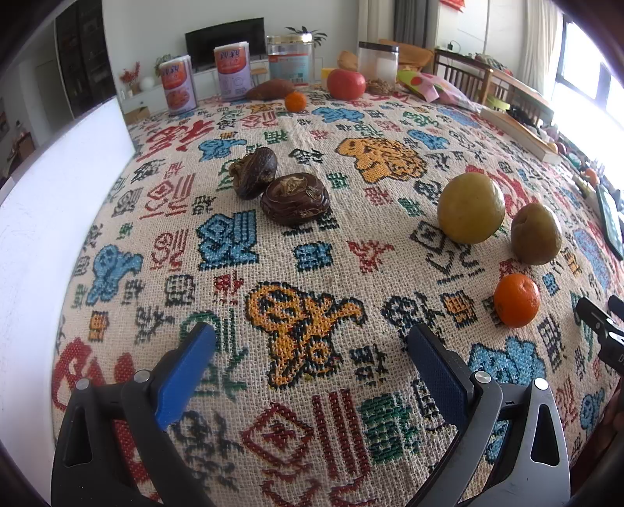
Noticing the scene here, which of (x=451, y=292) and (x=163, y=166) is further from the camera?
(x=163, y=166)

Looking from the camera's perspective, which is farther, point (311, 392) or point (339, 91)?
point (339, 91)

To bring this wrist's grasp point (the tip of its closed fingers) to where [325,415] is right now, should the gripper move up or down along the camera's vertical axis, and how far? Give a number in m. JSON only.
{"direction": "down", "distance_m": 0.033}

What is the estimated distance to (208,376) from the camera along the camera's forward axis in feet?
0.324

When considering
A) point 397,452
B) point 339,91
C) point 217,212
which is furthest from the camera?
point 339,91

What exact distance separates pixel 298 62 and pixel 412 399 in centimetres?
48.5

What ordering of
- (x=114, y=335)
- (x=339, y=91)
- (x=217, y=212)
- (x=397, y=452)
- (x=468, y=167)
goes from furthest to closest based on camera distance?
(x=339, y=91) > (x=468, y=167) > (x=217, y=212) > (x=114, y=335) > (x=397, y=452)

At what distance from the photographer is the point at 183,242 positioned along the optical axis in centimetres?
15.1

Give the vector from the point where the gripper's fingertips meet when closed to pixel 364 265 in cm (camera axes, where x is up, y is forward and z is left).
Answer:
(3.0, 0.6, -3.2)

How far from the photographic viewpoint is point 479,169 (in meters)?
0.217

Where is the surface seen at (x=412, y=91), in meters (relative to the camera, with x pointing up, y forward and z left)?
(0.367, 0.399, -0.228)

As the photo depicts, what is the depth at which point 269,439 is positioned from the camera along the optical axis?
0.082 meters

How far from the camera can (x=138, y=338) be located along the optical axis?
0.108 metres

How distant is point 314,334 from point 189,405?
0.238 feet

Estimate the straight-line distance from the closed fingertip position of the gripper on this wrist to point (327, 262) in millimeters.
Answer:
35

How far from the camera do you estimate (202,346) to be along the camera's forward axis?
0.311 ft

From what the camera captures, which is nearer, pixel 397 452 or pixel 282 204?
pixel 397 452

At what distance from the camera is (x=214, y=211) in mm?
170

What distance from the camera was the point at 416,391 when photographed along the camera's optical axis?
0.092 metres

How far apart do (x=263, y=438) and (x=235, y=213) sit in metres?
0.144

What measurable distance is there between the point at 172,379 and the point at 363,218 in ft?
0.479

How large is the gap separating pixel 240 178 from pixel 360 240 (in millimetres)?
93

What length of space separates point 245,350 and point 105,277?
129 mm

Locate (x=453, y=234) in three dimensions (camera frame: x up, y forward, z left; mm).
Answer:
(15, 136, -94)

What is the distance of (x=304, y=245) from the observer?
0.149m

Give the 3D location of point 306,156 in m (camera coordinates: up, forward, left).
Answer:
(0.096, 0.214, 0.002)

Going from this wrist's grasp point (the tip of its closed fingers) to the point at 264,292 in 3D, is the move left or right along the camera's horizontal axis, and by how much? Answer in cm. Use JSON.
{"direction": "left", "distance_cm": 2.3}
